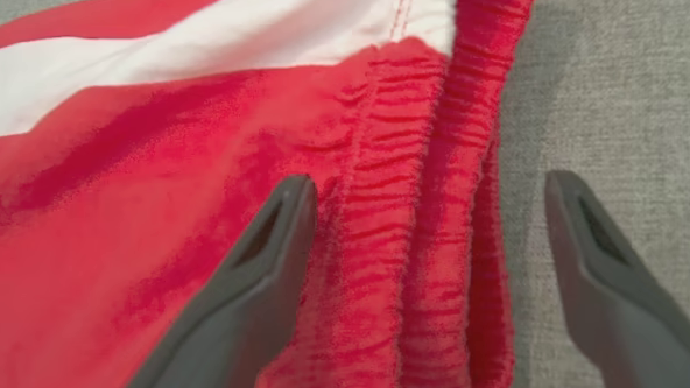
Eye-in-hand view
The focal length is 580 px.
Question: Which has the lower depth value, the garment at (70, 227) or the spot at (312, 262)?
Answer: the spot at (312, 262)

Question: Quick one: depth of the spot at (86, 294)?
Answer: 0.166m

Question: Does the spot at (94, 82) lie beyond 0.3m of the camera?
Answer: no

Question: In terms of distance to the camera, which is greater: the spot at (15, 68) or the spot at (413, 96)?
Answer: the spot at (15, 68)

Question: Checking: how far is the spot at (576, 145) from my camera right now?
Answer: 0.121m

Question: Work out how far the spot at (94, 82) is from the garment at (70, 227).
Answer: 0.043m

